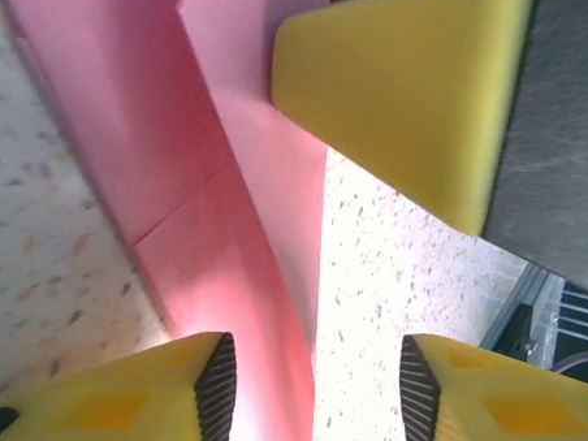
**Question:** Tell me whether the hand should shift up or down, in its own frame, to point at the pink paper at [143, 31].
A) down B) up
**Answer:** B

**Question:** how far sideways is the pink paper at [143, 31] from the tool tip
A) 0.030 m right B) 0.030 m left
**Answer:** B

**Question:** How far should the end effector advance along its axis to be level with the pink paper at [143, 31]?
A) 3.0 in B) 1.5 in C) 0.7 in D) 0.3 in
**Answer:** C

